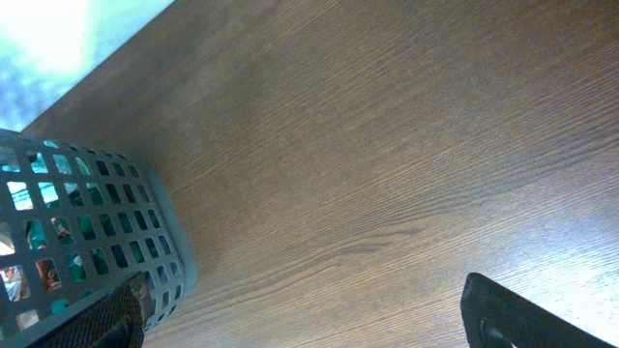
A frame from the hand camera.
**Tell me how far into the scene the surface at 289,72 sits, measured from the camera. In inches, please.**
15.2

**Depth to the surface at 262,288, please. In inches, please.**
15.7

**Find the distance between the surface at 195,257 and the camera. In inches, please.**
16.9

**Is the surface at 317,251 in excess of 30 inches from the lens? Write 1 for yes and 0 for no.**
0

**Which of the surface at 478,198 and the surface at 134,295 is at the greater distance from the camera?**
surface at 478,198

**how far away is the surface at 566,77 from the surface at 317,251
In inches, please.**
12.2

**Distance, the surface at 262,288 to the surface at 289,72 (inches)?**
10.7

